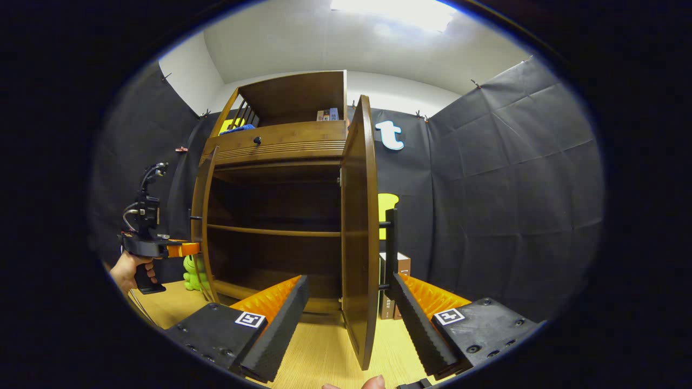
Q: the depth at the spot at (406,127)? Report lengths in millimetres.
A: About 1233 millimetres.
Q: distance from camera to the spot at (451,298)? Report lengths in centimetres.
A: About 7.9 centimetres.
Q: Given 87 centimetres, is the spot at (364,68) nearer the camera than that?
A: No.
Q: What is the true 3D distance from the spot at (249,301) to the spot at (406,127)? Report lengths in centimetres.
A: About 146.6 centimetres.
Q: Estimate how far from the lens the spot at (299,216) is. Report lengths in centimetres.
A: About 80.8 centimetres.
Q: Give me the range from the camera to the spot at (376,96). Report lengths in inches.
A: About 68.3 inches.
